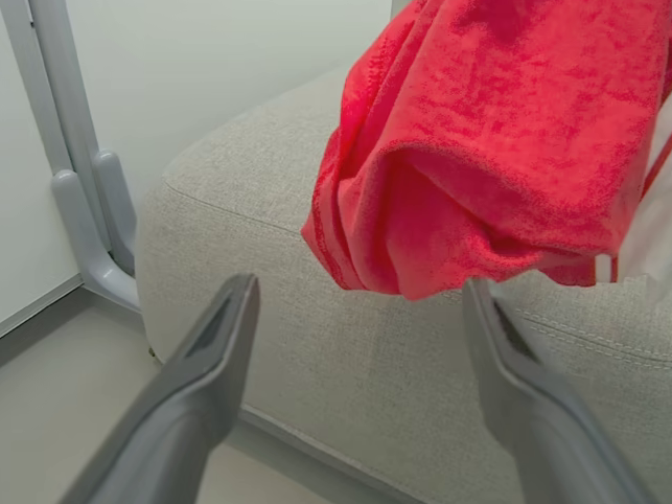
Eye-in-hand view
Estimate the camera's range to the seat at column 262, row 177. 18.5 in
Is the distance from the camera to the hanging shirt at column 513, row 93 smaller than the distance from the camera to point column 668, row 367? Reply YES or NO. YES
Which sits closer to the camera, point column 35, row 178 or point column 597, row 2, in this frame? Point column 597, row 2
